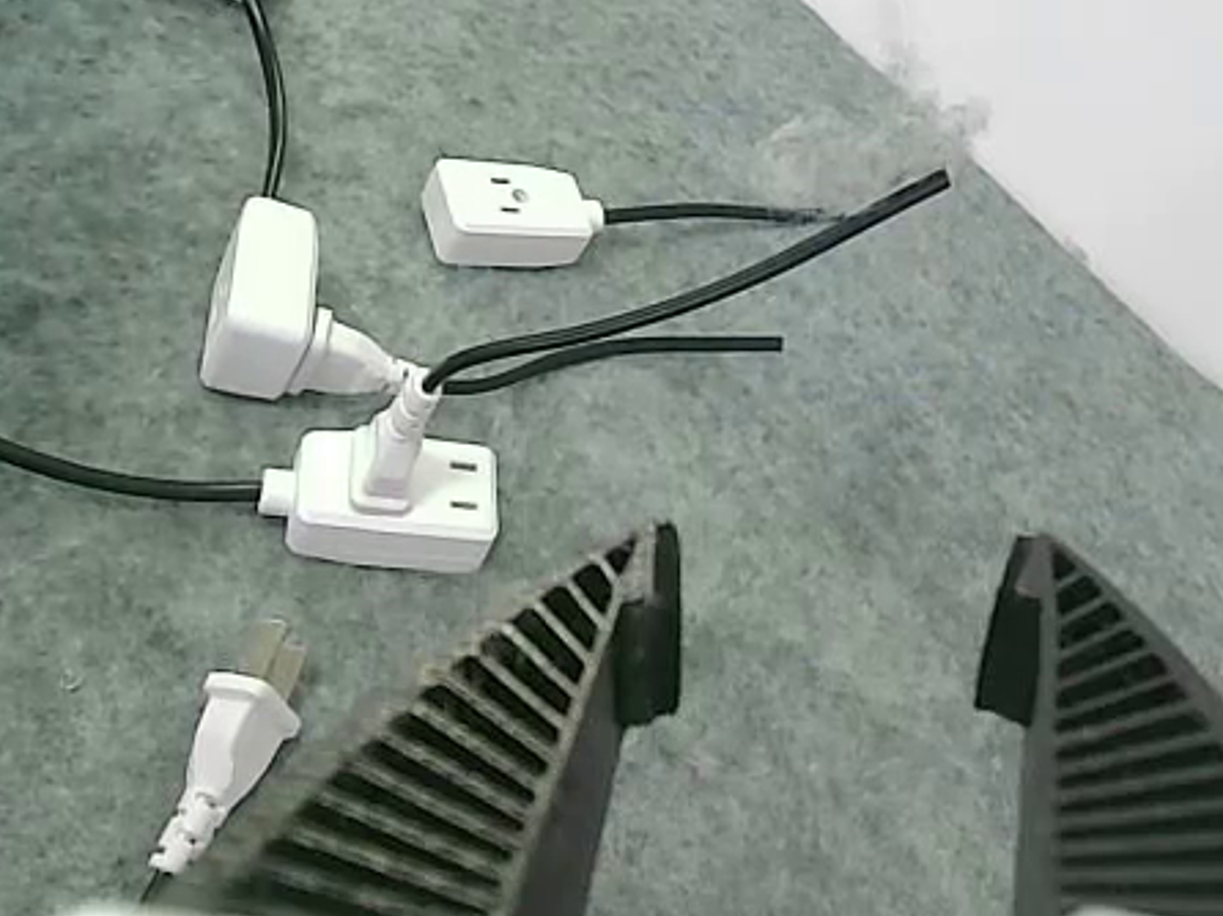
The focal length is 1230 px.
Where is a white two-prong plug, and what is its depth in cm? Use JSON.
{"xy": [379, 495], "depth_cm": 30.0}
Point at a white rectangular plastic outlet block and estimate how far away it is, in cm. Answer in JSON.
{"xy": [264, 292], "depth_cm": 31.1}
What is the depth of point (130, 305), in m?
0.324
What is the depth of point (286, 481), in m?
0.305
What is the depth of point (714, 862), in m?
0.312
